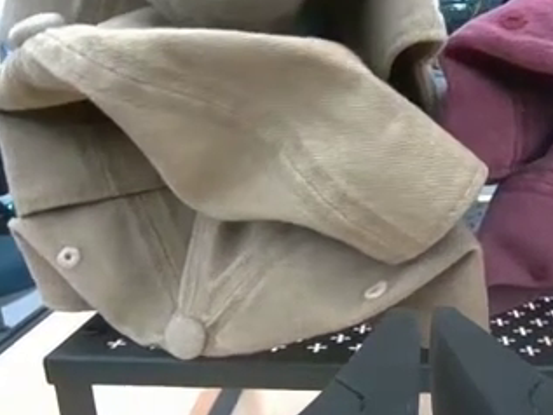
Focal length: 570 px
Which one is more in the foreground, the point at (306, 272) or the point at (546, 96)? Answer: the point at (306, 272)
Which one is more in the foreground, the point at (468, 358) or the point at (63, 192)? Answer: the point at (468, 358)
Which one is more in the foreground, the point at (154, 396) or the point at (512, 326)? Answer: the point at (512, 326)
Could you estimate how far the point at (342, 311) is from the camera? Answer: 212 mm
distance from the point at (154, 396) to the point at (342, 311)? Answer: 275 mm
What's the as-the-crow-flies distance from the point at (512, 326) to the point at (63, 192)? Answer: 200 mm
